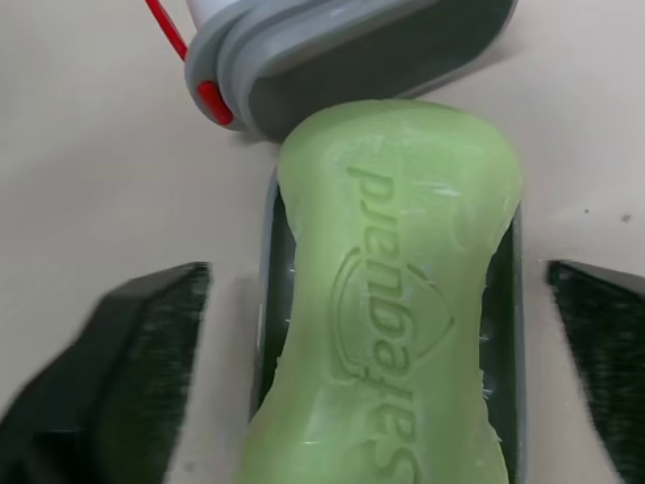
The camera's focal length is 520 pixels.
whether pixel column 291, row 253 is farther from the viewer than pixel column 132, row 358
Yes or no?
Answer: Yes
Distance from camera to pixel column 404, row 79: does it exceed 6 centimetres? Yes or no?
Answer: Yes
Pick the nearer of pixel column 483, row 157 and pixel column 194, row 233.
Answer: Pixel column 483, row 157
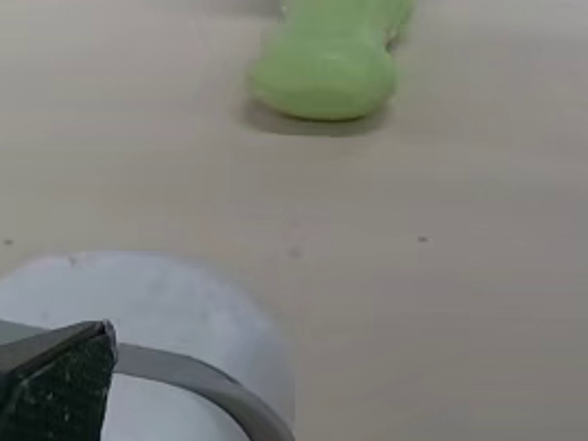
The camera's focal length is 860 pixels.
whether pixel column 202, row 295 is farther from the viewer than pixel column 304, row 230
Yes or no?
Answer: No
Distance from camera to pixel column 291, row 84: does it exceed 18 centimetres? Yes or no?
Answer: Yes
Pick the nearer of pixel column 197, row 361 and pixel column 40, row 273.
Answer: Pixel column 197, row 361
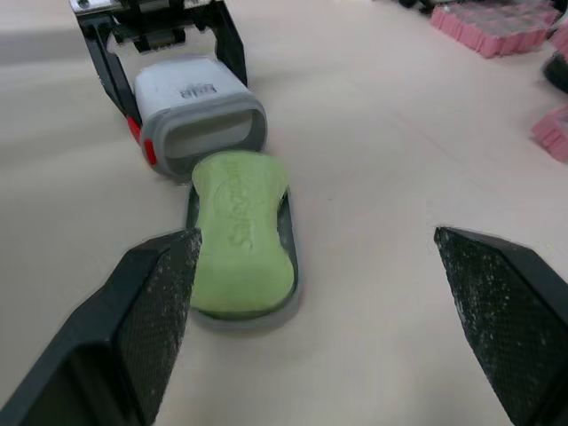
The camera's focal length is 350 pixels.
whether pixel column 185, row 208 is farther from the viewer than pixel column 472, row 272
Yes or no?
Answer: Yes
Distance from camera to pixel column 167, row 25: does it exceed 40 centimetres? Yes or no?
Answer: No
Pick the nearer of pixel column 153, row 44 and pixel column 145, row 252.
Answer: Pixel column 145, row 252
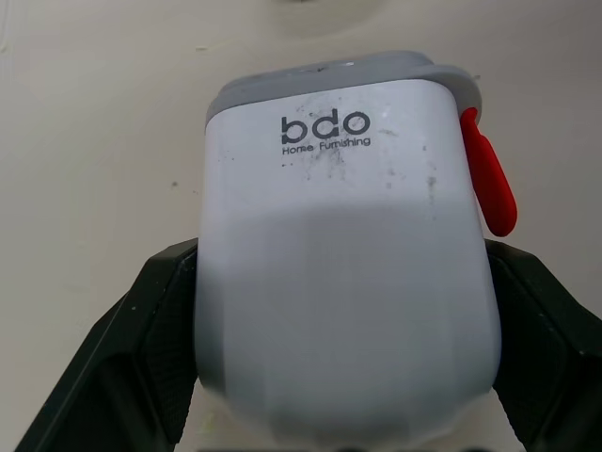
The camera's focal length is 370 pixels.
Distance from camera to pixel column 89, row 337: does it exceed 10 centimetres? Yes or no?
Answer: No
